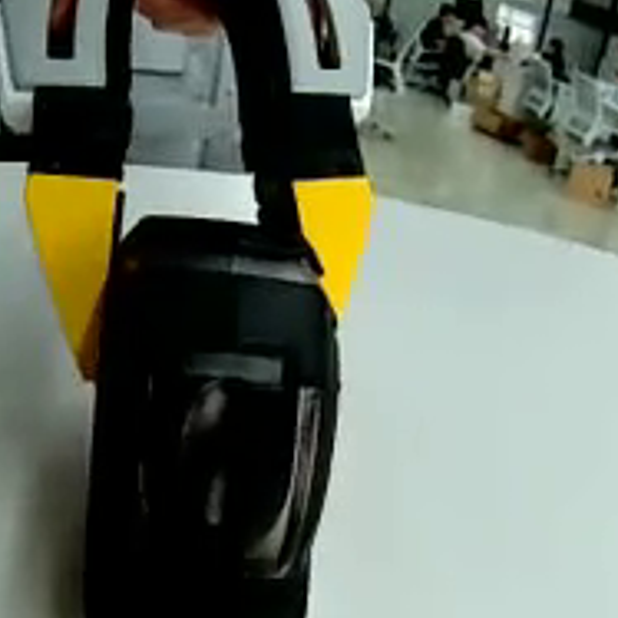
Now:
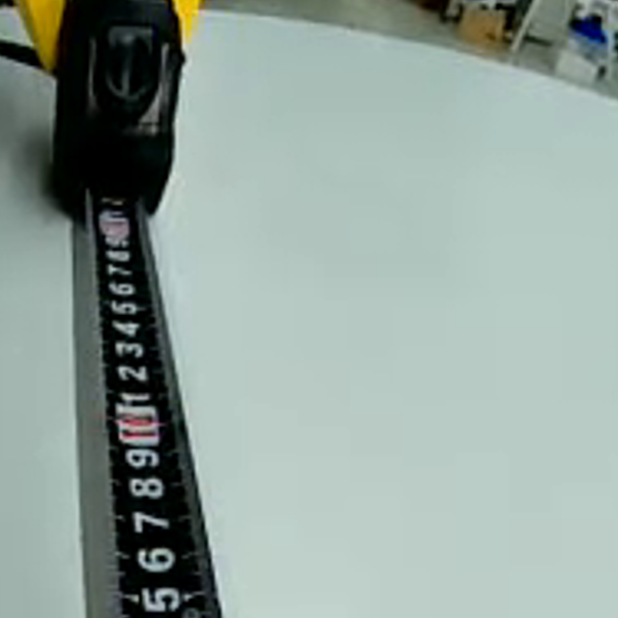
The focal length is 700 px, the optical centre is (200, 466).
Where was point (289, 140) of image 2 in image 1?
[464, 468]
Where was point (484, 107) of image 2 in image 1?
out of view
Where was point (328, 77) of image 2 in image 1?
[499, 320]
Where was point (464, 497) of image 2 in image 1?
out of view
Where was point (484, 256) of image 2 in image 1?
out of view
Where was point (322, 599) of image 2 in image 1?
out of view
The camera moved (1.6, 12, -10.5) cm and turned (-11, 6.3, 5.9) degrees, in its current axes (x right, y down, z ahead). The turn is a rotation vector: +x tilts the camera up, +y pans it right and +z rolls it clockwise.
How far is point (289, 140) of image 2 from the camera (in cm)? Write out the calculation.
In image 1: (464, 468)
Lens distortion: too large to triangulate
Estimated depth ~ 33.8 cm
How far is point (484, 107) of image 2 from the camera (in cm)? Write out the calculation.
In image 1: out of view, so can't triangulate
Estimated depth ~ 45.5 cm
